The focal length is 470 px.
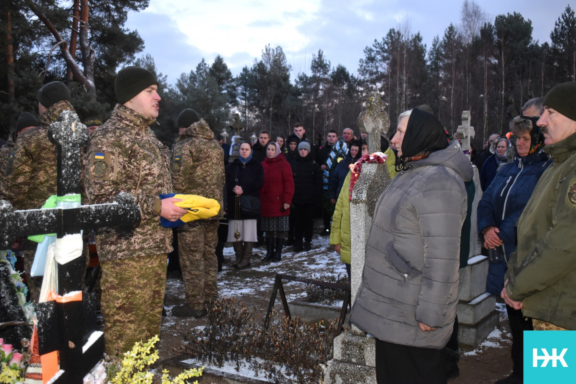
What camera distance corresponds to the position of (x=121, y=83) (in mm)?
3207

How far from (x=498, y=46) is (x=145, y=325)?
34.1m

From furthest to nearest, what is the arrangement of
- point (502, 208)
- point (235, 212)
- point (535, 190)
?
point (235, 212), point (502, 208), point (535, 190)

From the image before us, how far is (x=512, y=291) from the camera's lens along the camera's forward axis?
2582 mm

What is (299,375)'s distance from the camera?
3.46 metres

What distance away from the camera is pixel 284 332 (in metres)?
3.85

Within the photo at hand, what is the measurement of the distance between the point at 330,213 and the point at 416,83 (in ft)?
88.0

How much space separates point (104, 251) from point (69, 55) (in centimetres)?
1368

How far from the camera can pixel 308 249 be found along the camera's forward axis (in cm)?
960

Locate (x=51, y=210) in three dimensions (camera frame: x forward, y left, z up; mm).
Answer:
(1572, 791, -62)

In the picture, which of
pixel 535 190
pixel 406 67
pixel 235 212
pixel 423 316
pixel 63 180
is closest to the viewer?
pixel 63 180

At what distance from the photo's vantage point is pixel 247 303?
598cm

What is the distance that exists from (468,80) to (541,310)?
31.5m

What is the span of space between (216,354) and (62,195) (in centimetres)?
261

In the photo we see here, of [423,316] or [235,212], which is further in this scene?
[235,212]

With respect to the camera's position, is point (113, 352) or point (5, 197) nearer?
point (113, 352)

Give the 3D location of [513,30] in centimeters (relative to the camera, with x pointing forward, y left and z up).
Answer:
(3128, -1504, 1076)

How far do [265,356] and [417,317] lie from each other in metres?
1.88

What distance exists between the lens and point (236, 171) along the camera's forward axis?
26.7 ft

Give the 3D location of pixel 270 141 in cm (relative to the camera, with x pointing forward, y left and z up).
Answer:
(926, 35, 99)

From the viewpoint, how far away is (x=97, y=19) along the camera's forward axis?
16.0 meters

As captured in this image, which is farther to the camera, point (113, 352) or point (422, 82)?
point (422, 82)

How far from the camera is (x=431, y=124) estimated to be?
8.25 feet
